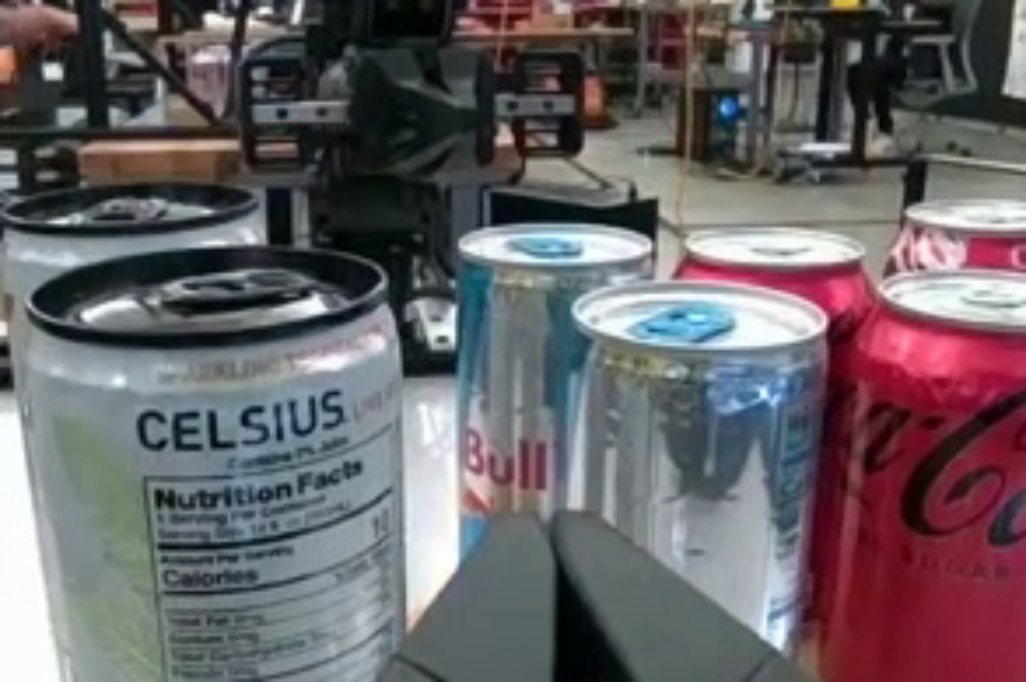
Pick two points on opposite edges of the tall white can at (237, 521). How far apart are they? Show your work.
Actual span ≈ 5.3 cm
Edges: (38, 525), (399, 519)
Span in pixels = √((399 − 38)² + (525 − 519)²) = 361 px
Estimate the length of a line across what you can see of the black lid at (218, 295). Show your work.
Actual span ≈ 5.4 cm
Edges: (29, 308), (385, 285)
Span in pixels = √((385 − 29)² + (308 − 285)²) = 357 px
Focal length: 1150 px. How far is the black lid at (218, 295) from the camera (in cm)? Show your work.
Distance from the camera = focal length × actual span ÷ span in pixels = 1150 × 5.4 ÷ 357 = 17.4 cm
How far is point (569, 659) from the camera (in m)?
0.091
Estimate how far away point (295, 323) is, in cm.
15.4
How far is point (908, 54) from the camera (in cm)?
529.7
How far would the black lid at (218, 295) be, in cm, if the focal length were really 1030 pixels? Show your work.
Distance from the camera = focal length × actual span ÷ span in pixels = 1030 × 5.4 ÷ 357 = 15.6 cm
